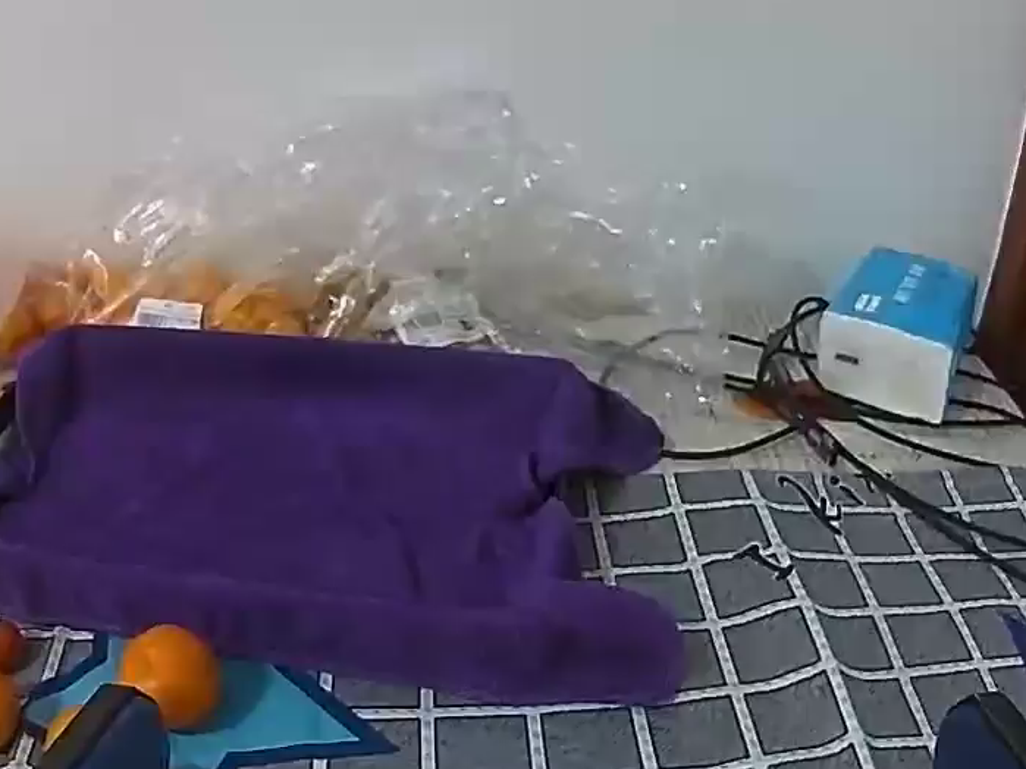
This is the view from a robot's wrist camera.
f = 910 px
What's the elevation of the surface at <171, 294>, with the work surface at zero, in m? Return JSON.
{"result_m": 0.038}
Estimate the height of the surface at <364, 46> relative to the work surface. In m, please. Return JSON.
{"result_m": 0.178}
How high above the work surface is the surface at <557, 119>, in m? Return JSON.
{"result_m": 0.126}
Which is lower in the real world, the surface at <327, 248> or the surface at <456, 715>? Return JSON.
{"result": "surface at <456, 715>"}
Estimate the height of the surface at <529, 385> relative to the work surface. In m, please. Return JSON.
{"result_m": 0.025}
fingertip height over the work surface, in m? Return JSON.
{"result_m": 0.191}
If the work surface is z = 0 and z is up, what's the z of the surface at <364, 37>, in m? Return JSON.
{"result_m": 0.185}
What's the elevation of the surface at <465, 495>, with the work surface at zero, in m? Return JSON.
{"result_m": 0.000}
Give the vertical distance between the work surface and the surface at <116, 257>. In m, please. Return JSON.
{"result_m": 0.057}
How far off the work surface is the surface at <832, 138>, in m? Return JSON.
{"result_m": 0.125}
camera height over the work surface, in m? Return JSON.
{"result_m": 0.296}
